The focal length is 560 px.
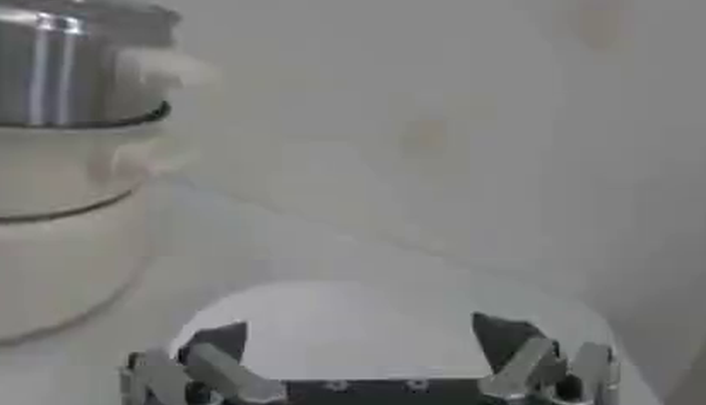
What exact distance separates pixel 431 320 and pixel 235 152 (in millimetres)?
332

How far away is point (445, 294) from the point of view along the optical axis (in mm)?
594

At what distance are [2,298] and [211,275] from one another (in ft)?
0.640

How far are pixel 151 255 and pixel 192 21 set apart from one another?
31.2 cm

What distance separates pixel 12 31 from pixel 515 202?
0.545 metres

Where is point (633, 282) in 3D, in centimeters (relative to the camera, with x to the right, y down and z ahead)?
(34.0, 9.7, 68.4)

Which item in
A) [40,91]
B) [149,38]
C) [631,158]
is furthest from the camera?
[631,158]

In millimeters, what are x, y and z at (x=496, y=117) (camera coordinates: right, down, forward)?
(165, -98, 646)

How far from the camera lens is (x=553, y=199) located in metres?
0.665

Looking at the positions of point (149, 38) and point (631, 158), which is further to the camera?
point (631, 158)

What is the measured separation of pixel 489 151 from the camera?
2.158 ft

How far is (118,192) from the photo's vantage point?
15.05 inches

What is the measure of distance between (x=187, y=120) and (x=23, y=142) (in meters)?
0.395

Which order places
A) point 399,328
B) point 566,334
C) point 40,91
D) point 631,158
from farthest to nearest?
point 631,158 > point 566,334 > point 399,328 > point 40,91

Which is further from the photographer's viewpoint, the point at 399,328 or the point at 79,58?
the point at 399,328

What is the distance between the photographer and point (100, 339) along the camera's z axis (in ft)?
1.253

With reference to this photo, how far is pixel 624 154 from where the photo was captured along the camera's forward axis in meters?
0.642

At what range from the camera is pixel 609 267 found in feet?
2.236

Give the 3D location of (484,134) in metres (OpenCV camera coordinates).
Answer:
(0.153, -0.079, 0.653)

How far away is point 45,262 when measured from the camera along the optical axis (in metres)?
0.342

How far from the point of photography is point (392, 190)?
0.684 m

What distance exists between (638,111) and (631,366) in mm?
277

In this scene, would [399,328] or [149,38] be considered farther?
[399,328]
